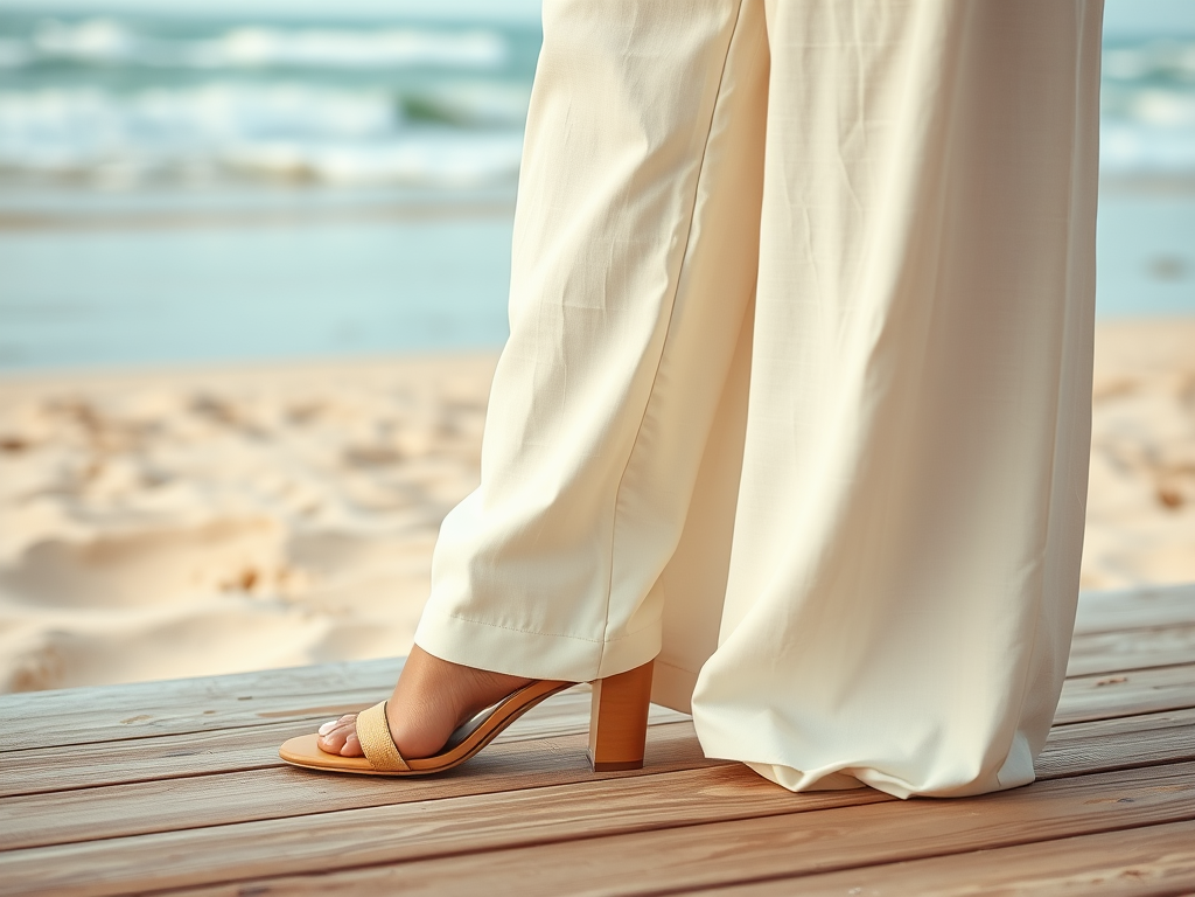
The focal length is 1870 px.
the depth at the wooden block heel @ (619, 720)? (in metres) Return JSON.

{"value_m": 1.176}

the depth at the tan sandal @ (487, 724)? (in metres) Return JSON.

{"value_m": 1.161}

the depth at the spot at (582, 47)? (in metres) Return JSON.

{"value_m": 1.111}

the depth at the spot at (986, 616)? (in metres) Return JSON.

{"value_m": 1.118}

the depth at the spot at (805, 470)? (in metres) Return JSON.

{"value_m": 1.130}

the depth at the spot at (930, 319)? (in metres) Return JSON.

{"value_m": 1.110}

